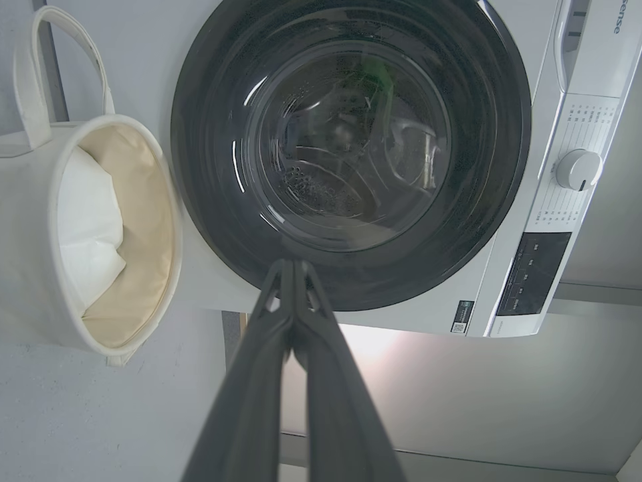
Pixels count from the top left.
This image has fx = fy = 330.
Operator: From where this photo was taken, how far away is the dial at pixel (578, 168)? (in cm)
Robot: 41.5 centimeters from the camera.
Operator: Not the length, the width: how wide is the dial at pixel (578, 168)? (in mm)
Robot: 51 millimeters or so.
